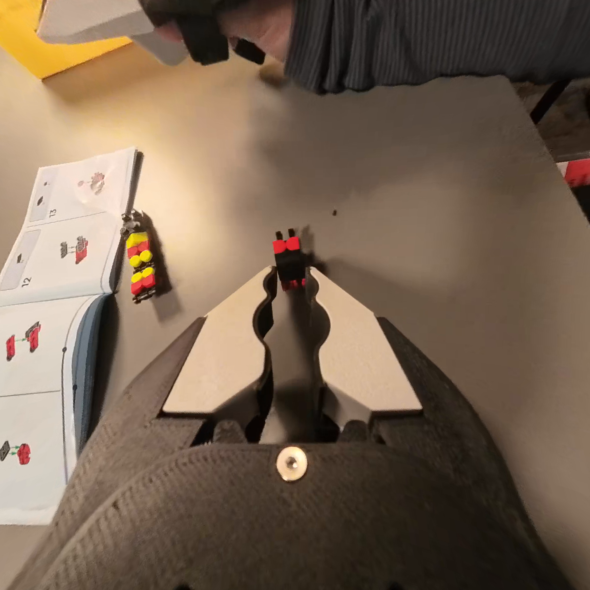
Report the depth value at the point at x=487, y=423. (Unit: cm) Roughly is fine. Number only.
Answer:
12
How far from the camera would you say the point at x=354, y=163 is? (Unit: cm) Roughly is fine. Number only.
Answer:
18
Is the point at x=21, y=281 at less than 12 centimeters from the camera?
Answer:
no
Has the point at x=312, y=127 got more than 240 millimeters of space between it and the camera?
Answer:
no
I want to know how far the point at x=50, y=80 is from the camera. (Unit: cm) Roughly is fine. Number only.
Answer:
28
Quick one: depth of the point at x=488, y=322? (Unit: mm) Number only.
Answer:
131
